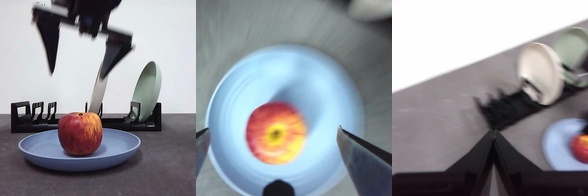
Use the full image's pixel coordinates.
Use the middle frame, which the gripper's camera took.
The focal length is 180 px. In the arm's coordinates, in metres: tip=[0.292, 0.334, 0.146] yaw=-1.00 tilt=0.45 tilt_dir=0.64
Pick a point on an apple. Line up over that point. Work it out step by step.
Apple: pixel (276, 133)
Going straight down, the gripper lands at: (277, 126)
Gap right in the image ≈ -0.001 m
Gap up in the image ≈ -0.008 m
Image right, in the arm's axes = (cos(yaw), sin(yaw)) = (cos(-1.00), sin(-1.00)) = (0.540, -0.841)
Image up, in the arm's axes = (-sin(yaw), cos(yaw)) = (0.841, 0.540)
Move = gap right × image right + gap up × image up = -0.001 × (0.540, -0.841) + (-0.008) × (0.841, 0.540) = (-0.007, -0.003) m
New position = tip + move = (0.292, 0.334) + (-0.007, -0.003) = (0.285, 0.331) m
Length of the move = √((-0.007)² + (-0.003)²) = 0.008 m
Lined up before moving (within 0.02 m)? 0.008 < 0.02, so yes
